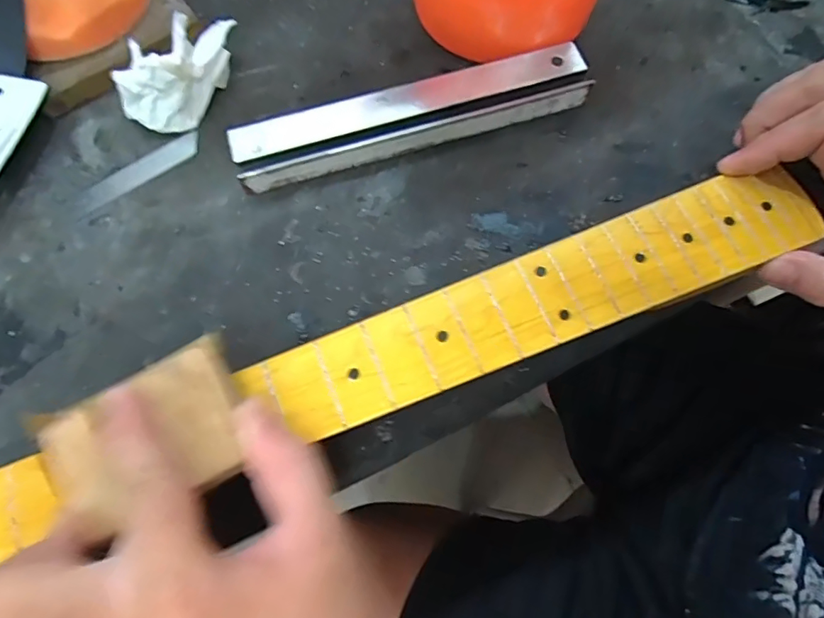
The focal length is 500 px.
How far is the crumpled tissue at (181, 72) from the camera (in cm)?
32.0
